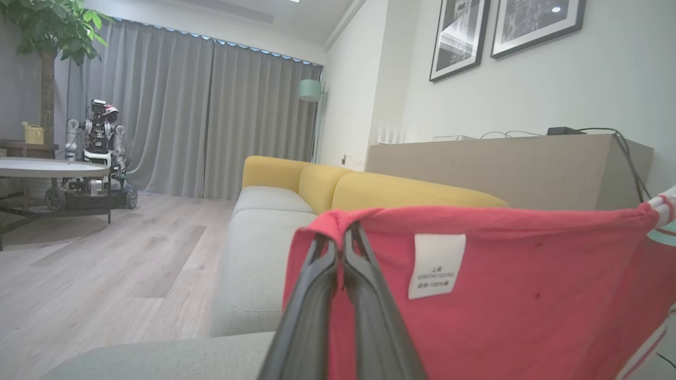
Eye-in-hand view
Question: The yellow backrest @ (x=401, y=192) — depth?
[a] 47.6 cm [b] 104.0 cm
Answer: b

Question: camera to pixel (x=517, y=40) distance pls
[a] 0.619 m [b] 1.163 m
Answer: b

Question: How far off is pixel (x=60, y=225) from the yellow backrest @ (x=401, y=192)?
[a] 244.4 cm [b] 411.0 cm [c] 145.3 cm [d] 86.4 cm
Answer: a

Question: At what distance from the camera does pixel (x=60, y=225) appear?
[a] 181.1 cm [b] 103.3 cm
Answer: a

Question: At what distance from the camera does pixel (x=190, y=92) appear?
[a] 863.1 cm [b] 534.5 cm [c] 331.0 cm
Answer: c

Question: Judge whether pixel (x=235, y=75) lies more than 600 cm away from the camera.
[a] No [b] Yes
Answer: a

